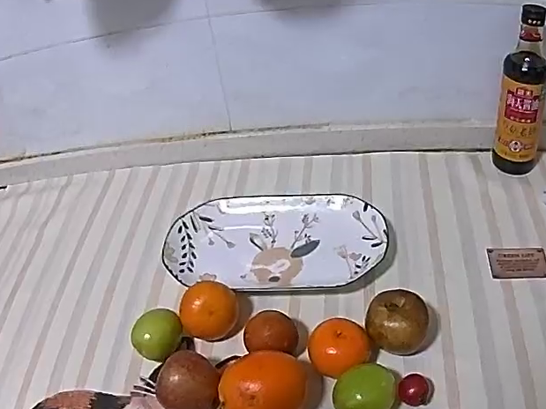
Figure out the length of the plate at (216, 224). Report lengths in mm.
That's around 287 mm.
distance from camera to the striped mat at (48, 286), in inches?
I'd estimate 25.6 in.
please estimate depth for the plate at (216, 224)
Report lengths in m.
I'd say 0.692 m.
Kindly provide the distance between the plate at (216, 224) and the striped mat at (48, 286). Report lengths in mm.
~246 mm
